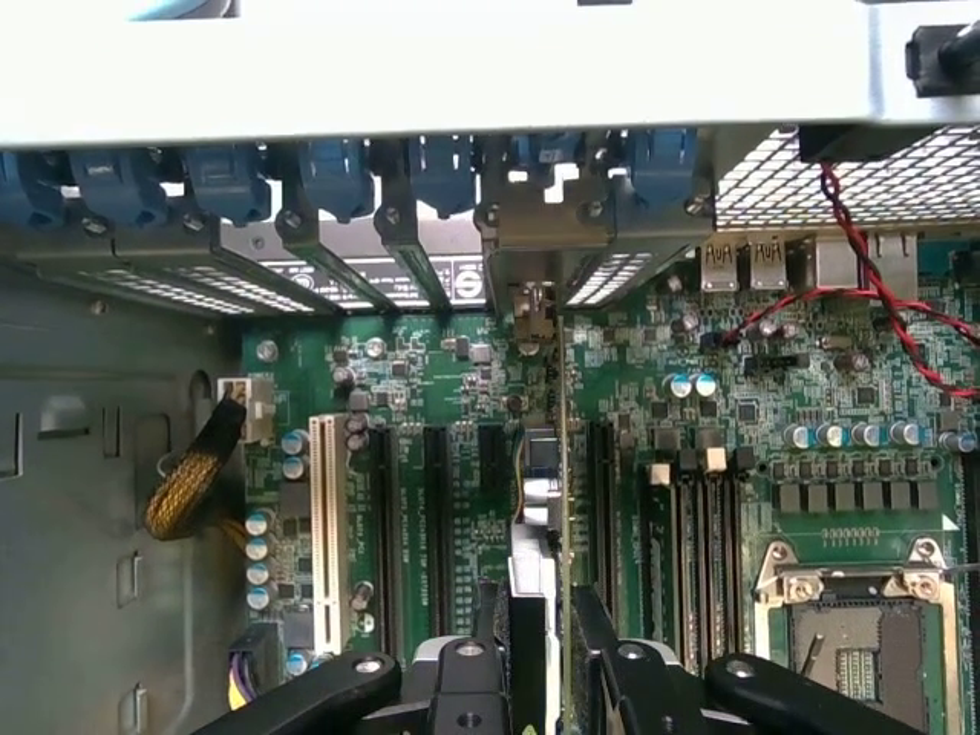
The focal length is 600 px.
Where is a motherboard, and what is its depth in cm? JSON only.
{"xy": [770, 496], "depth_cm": 22.8}
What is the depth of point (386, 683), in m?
0.098
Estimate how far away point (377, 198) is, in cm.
12.0
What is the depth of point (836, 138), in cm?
9.3
